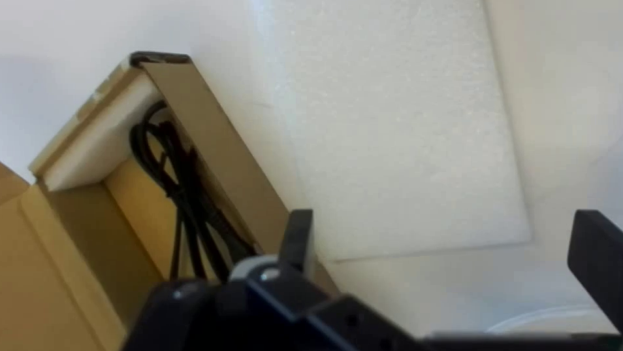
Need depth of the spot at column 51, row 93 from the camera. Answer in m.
0.378m
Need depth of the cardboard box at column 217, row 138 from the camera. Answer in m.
0.286m
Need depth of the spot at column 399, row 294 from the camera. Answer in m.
0.272m
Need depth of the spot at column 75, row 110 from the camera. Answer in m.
0.370m
